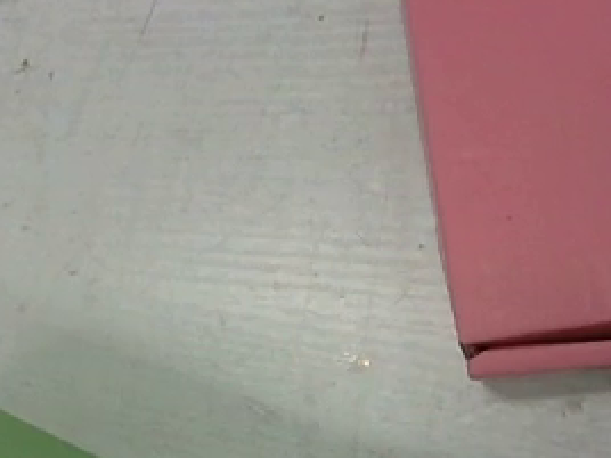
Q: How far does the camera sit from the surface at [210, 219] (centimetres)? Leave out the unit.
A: 24.4
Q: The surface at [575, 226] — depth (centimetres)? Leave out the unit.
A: 19.3
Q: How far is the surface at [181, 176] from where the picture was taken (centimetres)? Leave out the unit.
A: 25.0
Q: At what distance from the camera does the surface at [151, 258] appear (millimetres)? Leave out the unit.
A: 247
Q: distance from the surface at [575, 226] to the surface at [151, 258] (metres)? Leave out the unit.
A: 0.110
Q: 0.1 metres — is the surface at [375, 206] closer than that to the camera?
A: No
